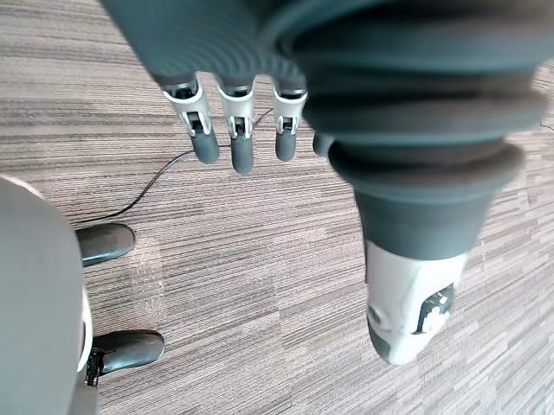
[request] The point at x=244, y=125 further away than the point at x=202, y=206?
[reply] No.
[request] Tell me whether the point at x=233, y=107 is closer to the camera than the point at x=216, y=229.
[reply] Yes.
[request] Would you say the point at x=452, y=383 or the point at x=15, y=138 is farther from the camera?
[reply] point at x=452, y=383
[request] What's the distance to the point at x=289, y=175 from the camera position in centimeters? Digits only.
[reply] 69.3
